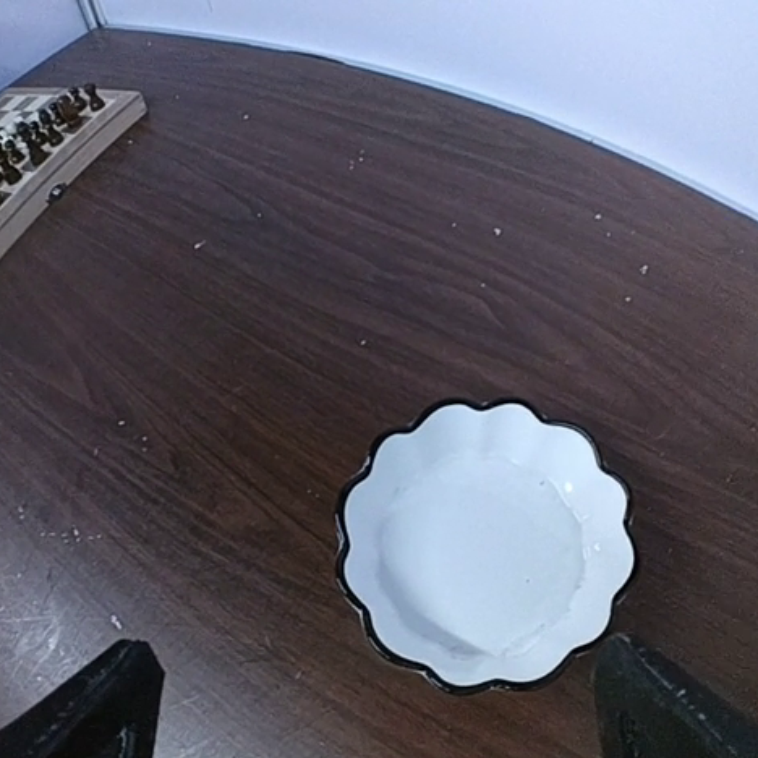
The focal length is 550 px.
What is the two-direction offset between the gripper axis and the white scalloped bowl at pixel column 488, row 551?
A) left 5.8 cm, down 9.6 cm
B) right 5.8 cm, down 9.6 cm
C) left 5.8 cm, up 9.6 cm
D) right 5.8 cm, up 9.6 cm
B
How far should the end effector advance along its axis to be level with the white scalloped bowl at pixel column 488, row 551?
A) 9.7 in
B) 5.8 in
B
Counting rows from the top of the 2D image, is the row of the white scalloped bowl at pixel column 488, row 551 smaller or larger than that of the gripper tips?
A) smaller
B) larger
A
